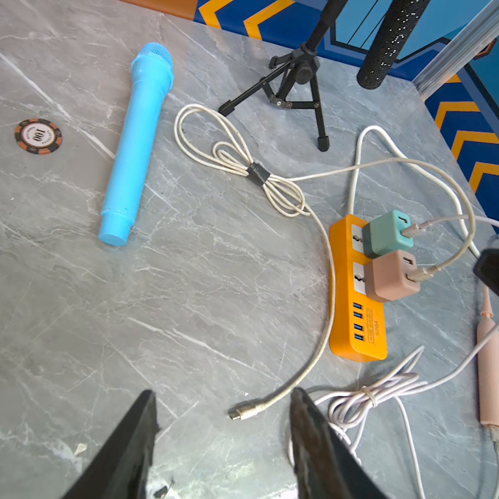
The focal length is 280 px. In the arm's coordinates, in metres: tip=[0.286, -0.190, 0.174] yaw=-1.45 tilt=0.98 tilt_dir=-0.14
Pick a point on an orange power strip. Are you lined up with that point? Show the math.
Orange power strip: pixel (359, 319)
Where the gripper would land, going straight down: (151, 397)
Offset right in the picture ≈ 0.205 m
Offset up in the picture ≈ 0.069 m
Picture right, in the arm's axes = (cos(yaw), sin(yaw)) = (cos(-1.45), sin(-1.45)) = (0.121, -0.993)
Picture up, in the arm's axes = (-sin(yaw), cos(yaw)) = (0.993, 0.121)
Move = offset right × picture right + offset up × picture up = 0.205 × (0.121, -0.993) + 0.069 × (0.993, 0.121) = (0.093, -0.195) m
Target = tip + move = (0.286, -0.190) + (0.093, -0.195) = (0.379, -0.385) m
Length of the move = √(0.093² + (-0.195)²) = 0.216 m
Lined up (within 0.02 m)? 0.216 ≥ 0.02, so no
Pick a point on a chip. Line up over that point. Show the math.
Chip: pixel (37, 136)
Where the gripper would land, going straight down: (151, 397)
Offset right in the picture ≈ -0.137 m
Offset up in the picture ≈ 0.215 m
Picture right, in the arm's axes = (cos(yaw), sin(yaw)) = (cos(-1.45), sin(-1.45)) = (0.121, -0.993)
Picture up, in the arm's axes = (-sin(yaw), cos(yaw)) = (0.993, 0.121)
Move = offset right × picture right + offset up × picture up = -0.137 × (0.121, -0.993) + 0.215 × (0.993, 0.121) = (0.197, 0.162) m
Target = tip + move = (0.286, -0.190) + (0.197, 0.162) = (0.483, -0.028) m
Length of the move = √(0.197² + 0.162²) = 0.255 m
Lined up before moving (within 0.02 m)? 0.255 ≥ 0.02, so no
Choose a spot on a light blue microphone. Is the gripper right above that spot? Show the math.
Light blue microphone: pixel (151, 66)
Where the gripper would land, going straight down: (151, 397)
Offset right in the picture ≈ -0.044 m
Offset up in the picture ≈ 0.305 m
Picture right, in the arm's axes = (cos(yaw), sin(yaw)) = (cos(-1.45), sin(-1.45)) = (0.121, -0.993)
Picture up, in the arm's axes = (-sin(yaw), cos(yaw)) = (0.993, 0.121)
Move = offset right × picture right + offset up × picture up = -0.044 × (0.121, -0.993) + 0.305 × (0.993, 0.121) = (0.298, 0.081) m
Target = tip + move = (0.286, -0.190) + (0.298, 0.081) = (0.584, -0.109) m
Length of the move = √(0.298² + 0.081²) = 0.309 m
Lined up (within 0.02 m)? 0.309 ≥ 0.02, so no
